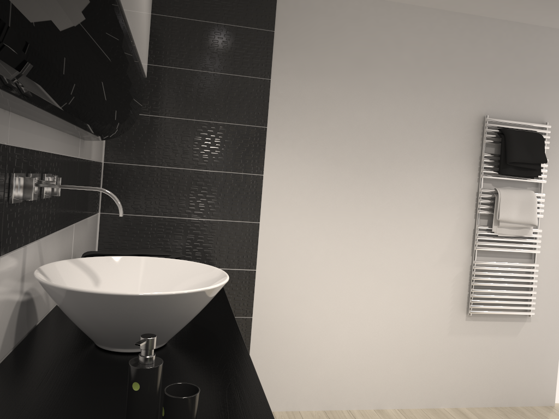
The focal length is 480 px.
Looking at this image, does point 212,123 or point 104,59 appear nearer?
point 104,59

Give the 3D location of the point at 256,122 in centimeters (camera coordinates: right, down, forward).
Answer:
(-13, -41, 281)

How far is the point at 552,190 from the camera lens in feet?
10.6

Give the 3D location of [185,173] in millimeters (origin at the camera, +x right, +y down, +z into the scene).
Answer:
(-533, -112, 2739)

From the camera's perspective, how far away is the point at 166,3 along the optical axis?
2688mm

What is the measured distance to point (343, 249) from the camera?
9.68 ft

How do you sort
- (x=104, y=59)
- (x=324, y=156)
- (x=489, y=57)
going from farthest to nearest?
(x=489, y=57)
(x=324, y=156)
(x=104, y=59)

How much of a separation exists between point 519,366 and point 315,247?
5.41 feet

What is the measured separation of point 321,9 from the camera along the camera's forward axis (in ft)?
9.41

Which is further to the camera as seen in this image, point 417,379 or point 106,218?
point 417,379

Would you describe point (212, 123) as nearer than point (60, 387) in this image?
No

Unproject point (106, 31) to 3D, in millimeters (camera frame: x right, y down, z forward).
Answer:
(-362, -338, 1010)

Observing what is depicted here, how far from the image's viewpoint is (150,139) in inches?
106

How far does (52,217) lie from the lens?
1670 millimetres

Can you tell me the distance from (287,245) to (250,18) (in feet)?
4.40

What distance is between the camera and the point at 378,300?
3.01 m

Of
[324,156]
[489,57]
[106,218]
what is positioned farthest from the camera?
[489,57]

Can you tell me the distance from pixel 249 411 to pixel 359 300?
1.99 meters

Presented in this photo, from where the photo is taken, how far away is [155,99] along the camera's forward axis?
2.69m

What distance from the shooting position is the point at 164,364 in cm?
132

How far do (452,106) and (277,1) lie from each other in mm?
1273

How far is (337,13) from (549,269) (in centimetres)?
219

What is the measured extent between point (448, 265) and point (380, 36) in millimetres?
1501
